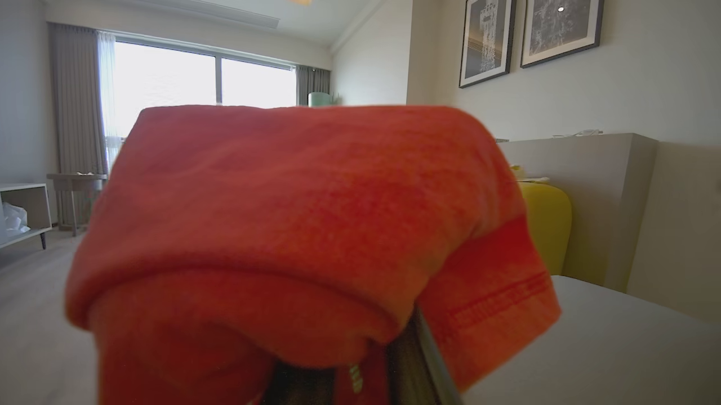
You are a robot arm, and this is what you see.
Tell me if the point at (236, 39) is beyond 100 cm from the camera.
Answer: yes
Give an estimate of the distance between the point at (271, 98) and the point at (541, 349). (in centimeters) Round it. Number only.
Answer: 363
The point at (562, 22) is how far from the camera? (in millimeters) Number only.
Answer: 1386
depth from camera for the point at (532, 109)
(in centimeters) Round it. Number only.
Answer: 151
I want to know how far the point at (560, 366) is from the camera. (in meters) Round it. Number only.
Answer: 0.43
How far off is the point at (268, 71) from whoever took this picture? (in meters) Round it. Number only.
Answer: 3.38
